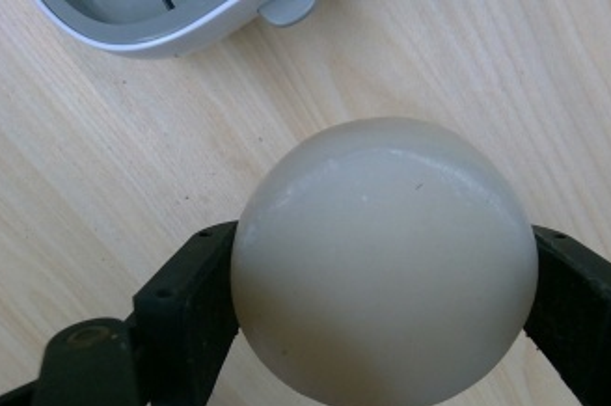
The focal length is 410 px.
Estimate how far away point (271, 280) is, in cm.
8.0
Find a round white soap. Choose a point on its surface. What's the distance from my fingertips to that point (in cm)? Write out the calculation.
Where the fingertips would meet: at (374, 246), depth ≈ 11.2 cm
Round white soap: at (384, 270), depth ≈ 7.7 cm
Forward = object depth - fingertip depth = 7.7 - 11.2 = -3.5 cm
Right of the fingertips ≈ -0.1 cm
Down from the fingertips ≈ 0.3 cm
Distance = √(forward² + right² + down²) = √((-3.5)² + (-0.1)² + 0.3²) = 3.5 cm
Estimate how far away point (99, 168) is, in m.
0.178
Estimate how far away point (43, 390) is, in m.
0.053
